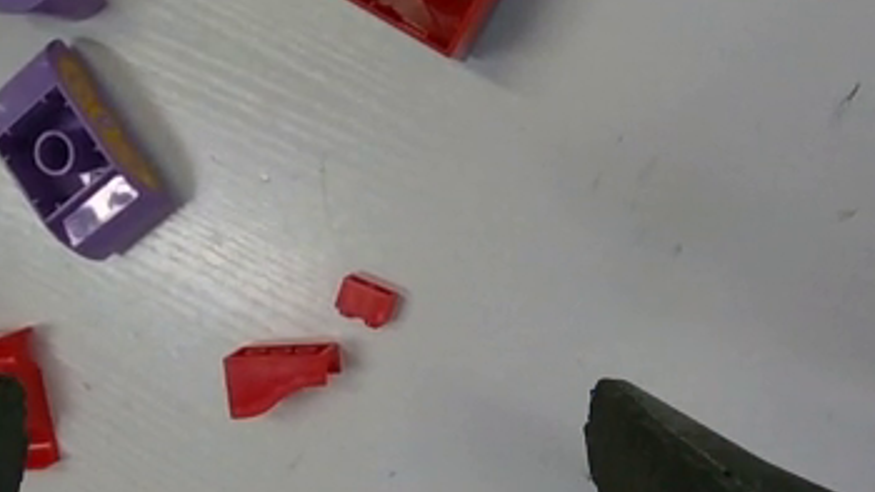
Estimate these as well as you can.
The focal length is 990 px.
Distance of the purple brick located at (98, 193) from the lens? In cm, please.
29.3 cm.
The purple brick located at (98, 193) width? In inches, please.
About 1.4 in across.
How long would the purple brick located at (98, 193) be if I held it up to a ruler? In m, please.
I make the purple brick located at (98, 193) about 0.061 m.
